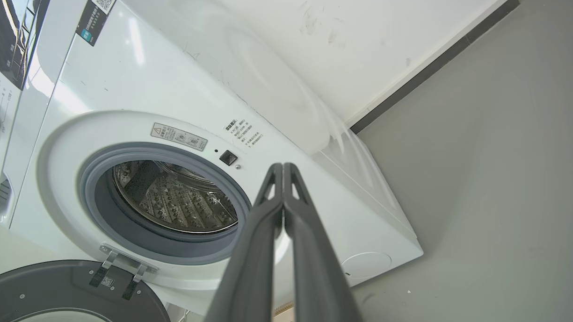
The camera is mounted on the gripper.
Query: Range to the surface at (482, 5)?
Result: 73 centimetres
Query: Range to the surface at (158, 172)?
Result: 78 centimetres
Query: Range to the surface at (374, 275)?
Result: 56 centimetres
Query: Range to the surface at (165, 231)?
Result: 60 centimetres
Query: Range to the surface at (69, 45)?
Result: 26 centimetres
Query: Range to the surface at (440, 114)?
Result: 74 centimetres
